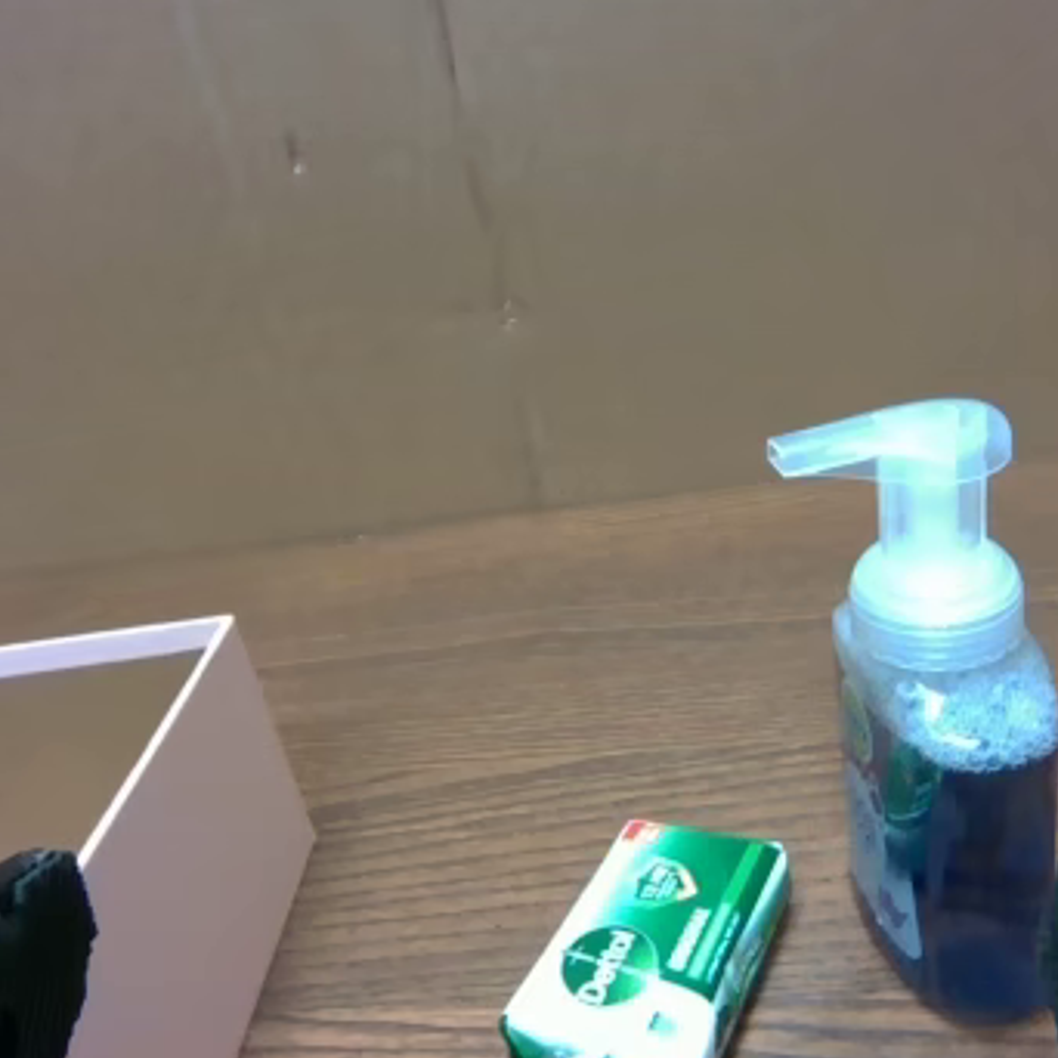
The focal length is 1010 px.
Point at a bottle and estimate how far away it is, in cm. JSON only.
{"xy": [941, 666], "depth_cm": 23.4}
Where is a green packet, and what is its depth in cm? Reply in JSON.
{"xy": [617, 1022], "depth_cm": 26.8}
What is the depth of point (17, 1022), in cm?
8.4
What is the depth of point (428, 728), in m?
0.450
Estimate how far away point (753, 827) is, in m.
0.358
